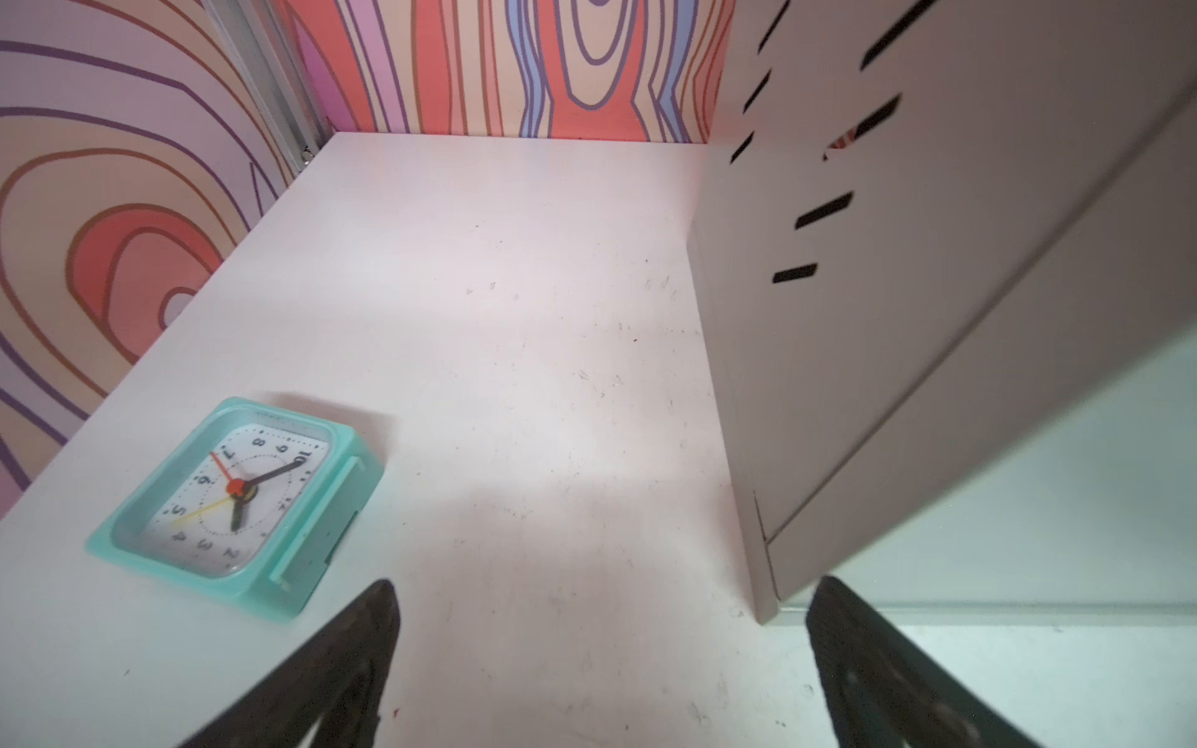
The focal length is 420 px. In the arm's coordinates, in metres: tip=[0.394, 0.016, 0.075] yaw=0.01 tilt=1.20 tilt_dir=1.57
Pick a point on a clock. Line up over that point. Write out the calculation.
Clock: pixel (234, 523)
Spot straight below the gripper: (593, 662)
Error right in the picture ≈ -0.121 m
Error up in the picture ≈ 0.033 m
Picture right, in the arm's axes = (cos(yaw), sin(yaw)) = (cos(0.01), sin(0.01)) = (1.000, 0.010)
Picture up, in the arm's axes = (-sin(yaw), cos(yaw)) = (-0.010, 1.000)
Move = error right × picture right + error up × picture up = -0.121 × (1.000, 0.010) + 0.033 × (-0.010, 1.000) = (-0.121, 0.032) m
Goal = tip + move = (0.394, 0.016) + (-0.121, 0.032) = (0.273, 0.048) m
Distance to move = √((-0.121)² + 0.032²) = 0.125 m
Lined up to begin with (within 0.02 m)? 0.125 ≥ 0.02, so no
